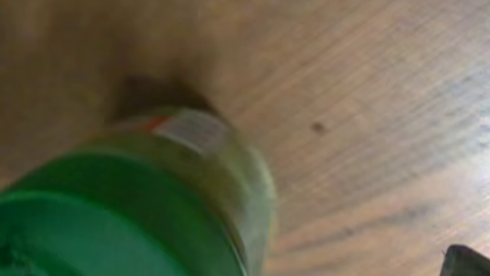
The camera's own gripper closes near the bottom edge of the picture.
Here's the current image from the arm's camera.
Prompt: For the green-lidded jar, give the up-or-down offset from the gripper's boresight in the wrist image. Report lengths in mm. Number only. Positive means up.
Response: 9

Prompt: What direction, left or right, puts the gripper in line with the green-lidded jar?
Response: left

